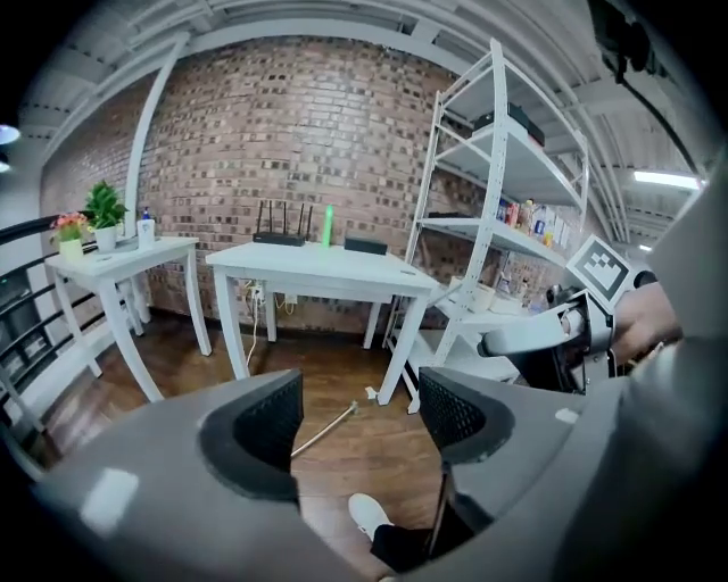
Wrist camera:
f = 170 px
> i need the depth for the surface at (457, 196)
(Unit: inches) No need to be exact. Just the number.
42
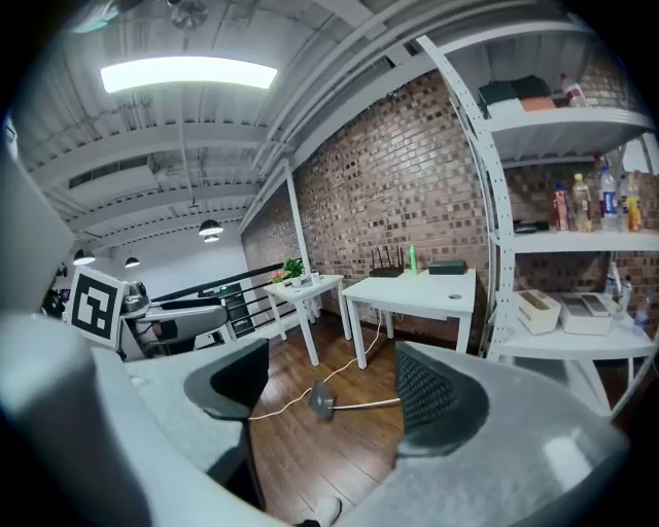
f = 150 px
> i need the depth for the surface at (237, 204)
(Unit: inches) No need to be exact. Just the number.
171
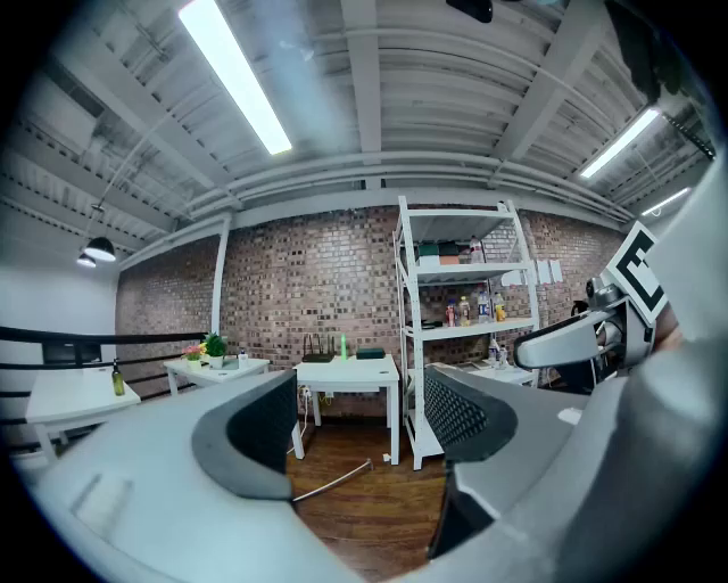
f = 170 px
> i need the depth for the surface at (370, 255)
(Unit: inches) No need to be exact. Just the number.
70
